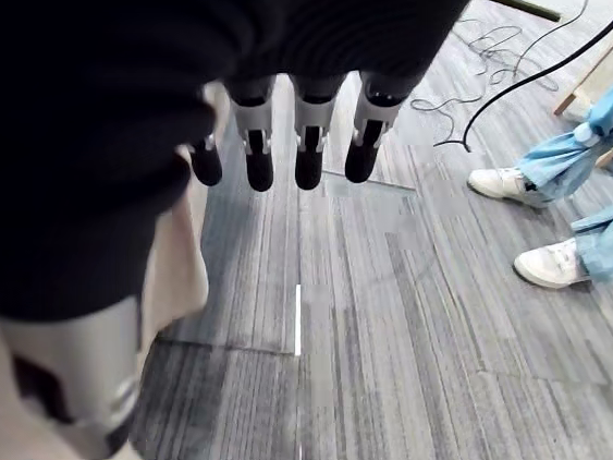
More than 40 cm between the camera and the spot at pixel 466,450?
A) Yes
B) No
A
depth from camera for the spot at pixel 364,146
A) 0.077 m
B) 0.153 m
B
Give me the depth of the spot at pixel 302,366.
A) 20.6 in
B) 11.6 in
A
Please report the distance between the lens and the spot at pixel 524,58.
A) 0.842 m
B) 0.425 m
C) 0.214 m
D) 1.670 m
D
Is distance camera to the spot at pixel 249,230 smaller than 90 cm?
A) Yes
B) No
A
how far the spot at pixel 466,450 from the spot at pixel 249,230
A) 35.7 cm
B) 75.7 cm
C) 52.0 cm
C
